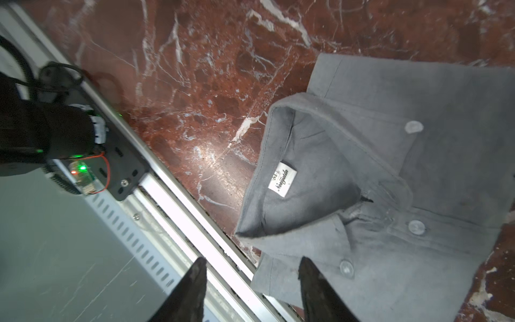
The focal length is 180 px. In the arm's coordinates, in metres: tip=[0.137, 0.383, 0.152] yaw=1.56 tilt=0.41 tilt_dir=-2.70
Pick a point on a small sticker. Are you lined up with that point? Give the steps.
Small sticker: at (283, 177)
Going straight down, the gripper lands at: (267, 197)
Offset right in the image ≈ 0.018 m
Offset up in the image ≈ 0.023 m
Image right, in the arm's axes = (cos(yaw), sin(yaw)) = (cos(1.56), sin(1.56)) = (0.011, 1.000)
Image up, in the arm's axes = (-sin(yaw), cos(yaw)) = (-1.000, 0.011)
Move = offset right × image right + offset up × image up = 0.018 × (0.011, 1.000) + 0.023 × (-1.000, 0.011) = (-0.023, 0.018) m
Target = tip + move = (0.137, 0.383) + (-0.023, 0.018) = (0.114, 0.401) m
Length of the move = √((-0.023)² + 0.018²) = 0.029 m
Lined up (within 0.02 m)? 0.029 ≥ 0.02, so no
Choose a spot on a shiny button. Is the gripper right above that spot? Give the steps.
Shiny button: at (415, 226)
Going straight down, the gripper lands at: (267, 197)
Offset right in the image ≈ 0.136 m
Offset up in the image ≈ -0.012 m
Image right, in the arm's axes = (cos(yaw), sin(yaw)) = (cos(1.56), sin(1.56)) = (0.011, 1.000)
Image up, in the arm's axes = (-sin(yaw), cos(yaw)) = (-1.000, 0.011)
Move = offset right × image right + offset up × image up = 0.136 × (0.011, 1.000) + (-0.012) × (-1.000, 0.011) = (0.013, 0.136) m
Target = tip + move = (0.137, 0.383) + (0.013, 0.136) = (0.150, 0.519) m
Length of the move = √(0.013² + 0.136²) = 0.137 m
Lined up (within 0.02 m)? 0.137 ≥ 0.02, so no
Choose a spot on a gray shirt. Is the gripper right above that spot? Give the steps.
Gray shirt: at (399, 133)
Going straight down, the gripper lands at: (267, 197)
Offset right in the image ≈ 0.117 m
Offset up in the image ≈ 0.066 m
Image right, in the arm's axes = (cos(yaw), sin(yaw)) = (cos(1.56), sin(1.56)) = (0.011, 1.000)
Image up, in the arm's axes = (-sin(yaw), cos(yaw)) = (-1.000, 0.011)
Move = offset right × image right + offset up × image up = 0.117 × (0.011, 1.000) + 0.066 × (-1.000, 0.011) = (-0.065, 0.118) m
Target = tip + move = (0.137, 0.383) + (-0.065, 0.118) = (0.072, 0.501) m
Length of the move = √((-0.065)² + 0.118²) = 0.135 m
Lined up (within 0.02 m)? 0.135 ≥ 0.02, so no
